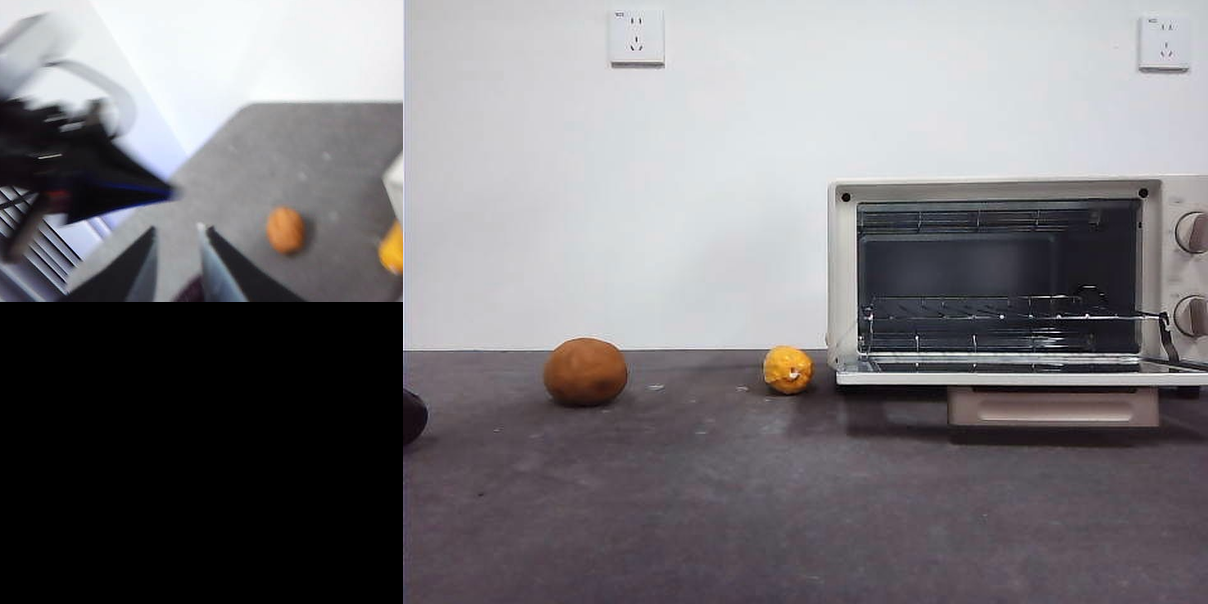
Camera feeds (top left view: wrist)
Prompt: Which is nearer to us in this shot, point (190, 142) or the potato at (285, 229)? Answer in a sentence.
Response: In the comparison between point (190, 142) and the potato at (285, 229), the closer to the camera is the potato at (285, 229).

Prompt: Which is nearer to us in this shot, point (125, 281) or point (188, 148)? Answer in a sentence.
Response: In the comparison between point (125, 281) and point (188, 148), the closer to the camera is point (125, 281).

Prompt: Which is nearer to us in this shot, point (176, 282) or point (116, 231)? Answer in a sentence.
Response: In the comparison between point (176, 282) and point (116, 231), the closer to the camera is point (176, 282).

Prompt: Which is nearer to us in this shot, point (270, 248) or point (142, 262)? Answer in a sentence.
Response: In the comparison between point (270, 248) and point (142, 262), the closer to the camera is point (142, 262).

Prompt: How far are the potato at (285, 229) and point (125, 281) from each other in inches? Answer in a sentence.
Response: The real-world distance between the potato at (285, 229) and point (125, 281) is approximately 22.7 inches.

